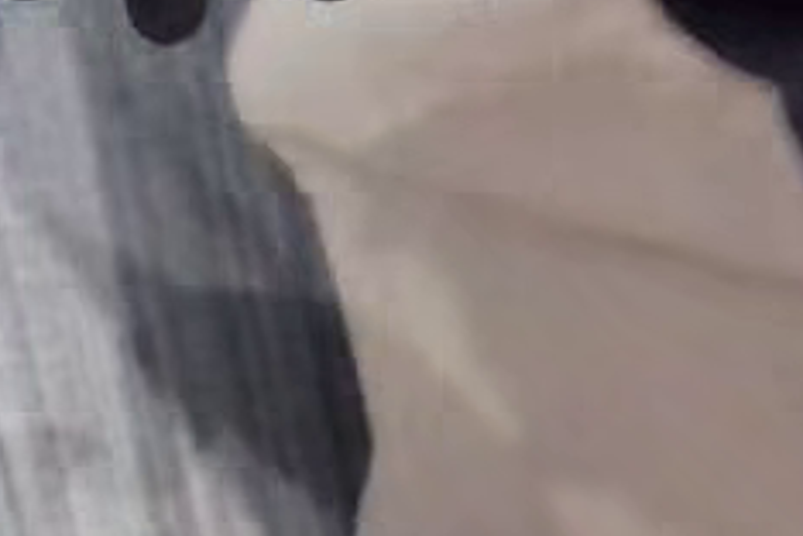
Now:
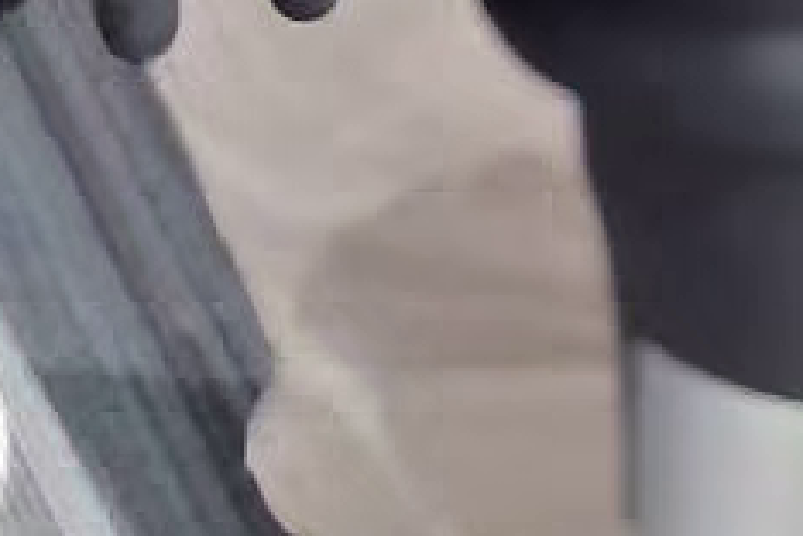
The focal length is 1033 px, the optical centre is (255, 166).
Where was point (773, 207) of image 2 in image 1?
on the gripper
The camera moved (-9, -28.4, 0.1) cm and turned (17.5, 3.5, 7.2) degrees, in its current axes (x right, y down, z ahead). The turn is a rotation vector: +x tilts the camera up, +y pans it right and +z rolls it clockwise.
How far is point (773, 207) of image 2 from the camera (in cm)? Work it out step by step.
In image 1: it moves with the camera, so can't triangulate
Estimated depth ≈ 6.3 cm
